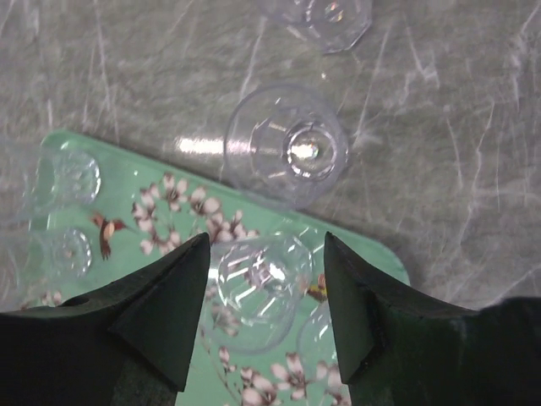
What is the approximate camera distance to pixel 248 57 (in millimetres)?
313

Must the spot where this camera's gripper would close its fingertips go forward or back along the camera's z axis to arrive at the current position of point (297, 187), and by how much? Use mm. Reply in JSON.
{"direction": "forward", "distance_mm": 160}

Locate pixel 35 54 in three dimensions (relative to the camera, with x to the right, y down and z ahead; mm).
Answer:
(-302, -184, 412)

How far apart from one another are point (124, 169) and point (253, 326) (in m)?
0.224

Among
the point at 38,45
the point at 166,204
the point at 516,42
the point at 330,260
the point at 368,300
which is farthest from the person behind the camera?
the point at 38,45

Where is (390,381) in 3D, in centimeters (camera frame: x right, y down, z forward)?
(2.2, 3.5, 6.5)

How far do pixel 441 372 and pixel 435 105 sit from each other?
25.8 cm

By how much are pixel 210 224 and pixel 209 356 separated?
0.146 metres

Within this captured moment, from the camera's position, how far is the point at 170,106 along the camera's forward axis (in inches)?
13.76

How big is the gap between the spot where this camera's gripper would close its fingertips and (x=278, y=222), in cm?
16.7

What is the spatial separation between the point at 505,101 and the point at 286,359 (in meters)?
0.292

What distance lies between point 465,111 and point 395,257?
0.126 metres

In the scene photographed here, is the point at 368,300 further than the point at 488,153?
No

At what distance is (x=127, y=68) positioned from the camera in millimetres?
364

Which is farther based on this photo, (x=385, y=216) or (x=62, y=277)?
(x=62, y=277)

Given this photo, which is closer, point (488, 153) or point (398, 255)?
point (488, 153)

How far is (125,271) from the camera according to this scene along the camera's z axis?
39.0 cm

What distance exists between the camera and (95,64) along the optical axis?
380mm

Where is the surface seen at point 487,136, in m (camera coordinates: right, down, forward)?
(0.161, -0.049, 0.252)

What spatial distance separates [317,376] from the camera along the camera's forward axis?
1.045 ft

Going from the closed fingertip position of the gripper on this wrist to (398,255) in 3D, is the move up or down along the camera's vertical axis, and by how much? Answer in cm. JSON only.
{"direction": "down", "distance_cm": 2.8}

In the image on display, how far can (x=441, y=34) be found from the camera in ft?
0.837

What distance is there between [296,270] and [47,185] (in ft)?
1.141

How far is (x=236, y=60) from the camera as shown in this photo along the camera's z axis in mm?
318

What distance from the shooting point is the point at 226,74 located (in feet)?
1.058

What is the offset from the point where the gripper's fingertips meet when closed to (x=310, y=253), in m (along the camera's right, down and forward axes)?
(0.037, 0.030, 0.159)

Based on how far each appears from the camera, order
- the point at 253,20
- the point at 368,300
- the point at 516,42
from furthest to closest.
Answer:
1. the point at 253,20
2. the point at 516,42
3. the point at 368,300
